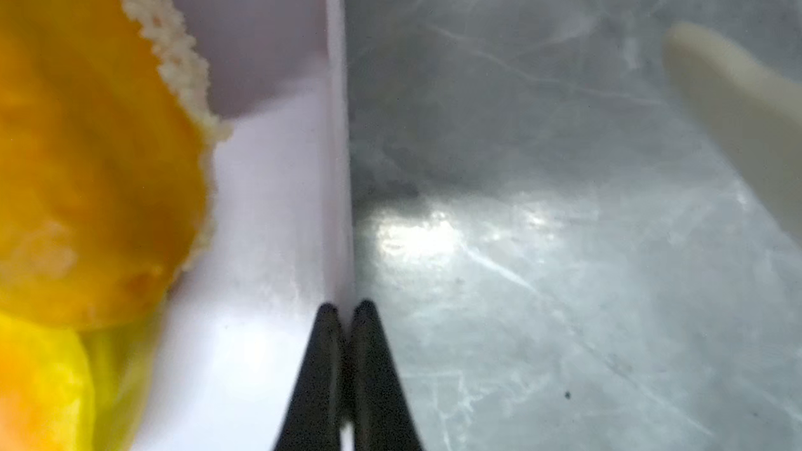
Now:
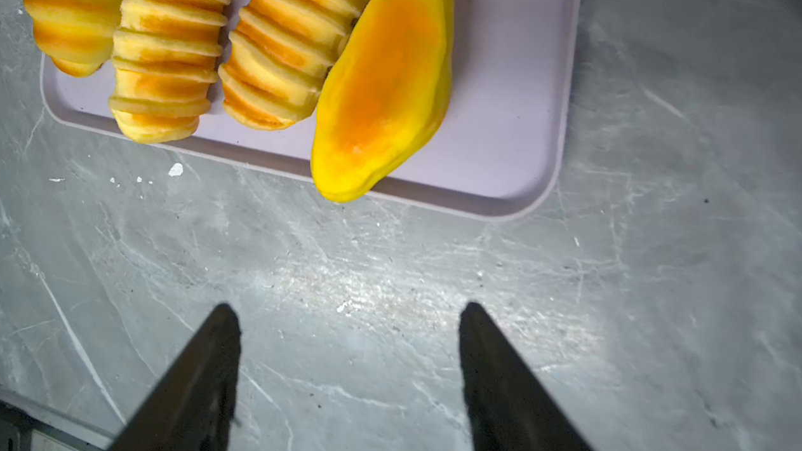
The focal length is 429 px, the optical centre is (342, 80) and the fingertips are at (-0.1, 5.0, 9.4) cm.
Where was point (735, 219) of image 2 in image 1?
[607, 413]
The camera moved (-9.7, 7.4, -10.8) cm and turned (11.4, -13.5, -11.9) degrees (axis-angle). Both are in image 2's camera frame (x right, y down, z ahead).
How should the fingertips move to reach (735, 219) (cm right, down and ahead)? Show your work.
In image 1: (607, 413)
Lens distortion: small
Corrected for the turn = (607, 413) rotated by (-11.4, 13.5, 11.9) degrees = (743, 772)
Disparity in y = 772 - 219 = 553 px
Pixels from centre = 772 - 80 = 692 px
Depth = (focal length * move down - pixels from centre * move ahead) / disparity = (429 * 7.4 - 692 * (-10.8)) / 553 = (3174.6 - (-7473.6)) / 553 = 10648.2 / 553 = 19.3 cm
Right of the camera: about 17.7 cm
Down from the camera: about 5.9 cm
Offset = (right, down, depth) - fingertips = (17.7, 5.9, 19.3) - (-0.1, 5.0, 9.4) = (17.8, 0.9, 9.9) cm
Would closing now pinch that exact spot? no
